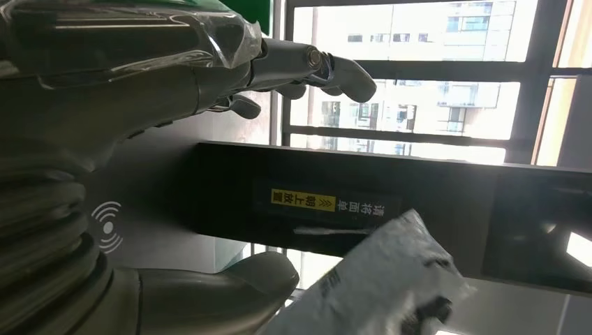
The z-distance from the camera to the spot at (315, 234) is 455 millimeters.
